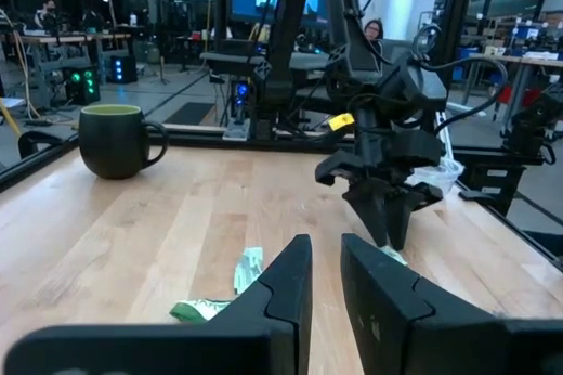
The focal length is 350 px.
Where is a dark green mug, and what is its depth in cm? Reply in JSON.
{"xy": [113, 132], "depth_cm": 51.7}
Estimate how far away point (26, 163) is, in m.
0.55
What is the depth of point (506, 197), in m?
0.81
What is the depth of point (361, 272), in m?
0.08
